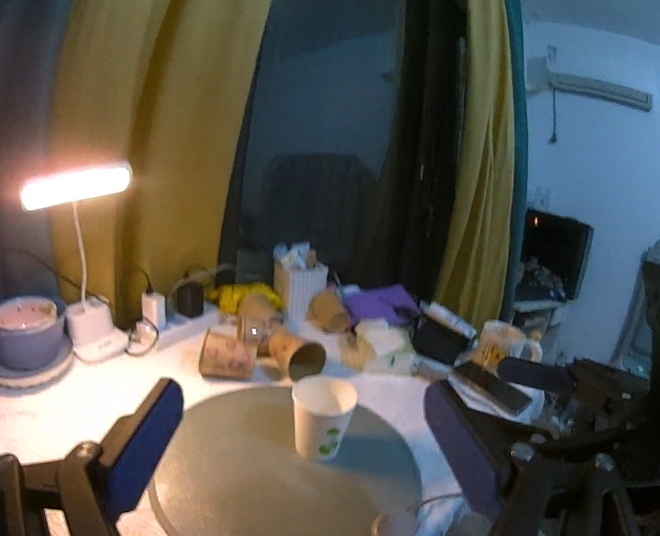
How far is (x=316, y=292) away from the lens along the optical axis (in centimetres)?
73.2

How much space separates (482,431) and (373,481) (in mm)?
294

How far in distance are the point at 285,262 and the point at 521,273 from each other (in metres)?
1.438

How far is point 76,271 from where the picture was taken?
42.8cm

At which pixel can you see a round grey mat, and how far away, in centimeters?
[250,489], 27.0 centimeters

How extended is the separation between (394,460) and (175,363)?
0.370 metres

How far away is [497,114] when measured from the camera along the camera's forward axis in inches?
44.28

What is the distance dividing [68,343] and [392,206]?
122.5cm

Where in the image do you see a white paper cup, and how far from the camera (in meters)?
(323,418), 0.302 meters

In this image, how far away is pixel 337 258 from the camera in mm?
1173

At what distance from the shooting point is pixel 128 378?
40.4cm

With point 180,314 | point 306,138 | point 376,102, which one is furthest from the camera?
point 376,102

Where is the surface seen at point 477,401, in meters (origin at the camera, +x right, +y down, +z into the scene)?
(0.254, 0.217, 0.480)

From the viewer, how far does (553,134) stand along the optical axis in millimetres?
1752

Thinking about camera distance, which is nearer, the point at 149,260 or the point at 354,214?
the point at 149,260

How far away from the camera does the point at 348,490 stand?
0.946 feet

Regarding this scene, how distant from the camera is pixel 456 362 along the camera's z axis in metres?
0.610

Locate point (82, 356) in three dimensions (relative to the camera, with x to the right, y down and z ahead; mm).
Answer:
(-399, 136, 404)

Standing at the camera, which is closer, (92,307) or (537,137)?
(92,307)
